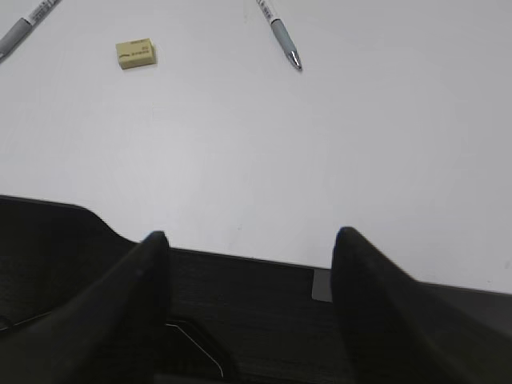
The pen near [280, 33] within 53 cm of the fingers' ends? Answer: Yes
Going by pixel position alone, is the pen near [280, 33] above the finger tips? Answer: Yes
